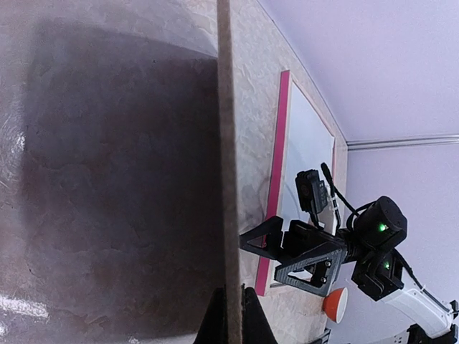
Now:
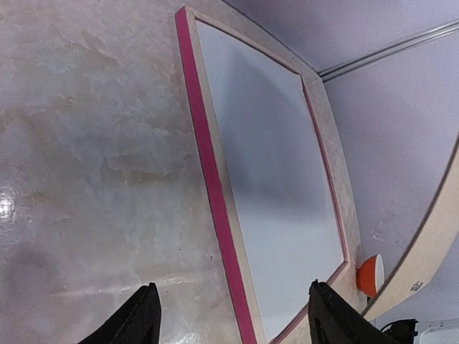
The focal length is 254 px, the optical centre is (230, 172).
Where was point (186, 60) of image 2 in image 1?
[281, 103]
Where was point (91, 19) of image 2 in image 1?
[247, 58]
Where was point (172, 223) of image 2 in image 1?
[254, 182]
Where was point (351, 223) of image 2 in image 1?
hidden
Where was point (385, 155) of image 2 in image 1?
hidden
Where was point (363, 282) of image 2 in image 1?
[327, 306]
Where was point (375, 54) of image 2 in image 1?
[394, 142]
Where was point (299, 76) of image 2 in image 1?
[334, 138]
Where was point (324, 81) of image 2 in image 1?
[348, 149]
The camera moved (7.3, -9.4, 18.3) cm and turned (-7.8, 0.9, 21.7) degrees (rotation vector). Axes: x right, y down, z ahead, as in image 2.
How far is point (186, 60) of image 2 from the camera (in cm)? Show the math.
Same point in image 1: (281, 103)
Lens distortion: too large to triangulate
Depth by eye ≈ 26.4 cm
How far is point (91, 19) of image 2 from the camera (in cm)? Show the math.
Same point in image 1: (247, 58)
Lens distortion: too large to triangulate
Depth by eye ≈ 18.7 cm
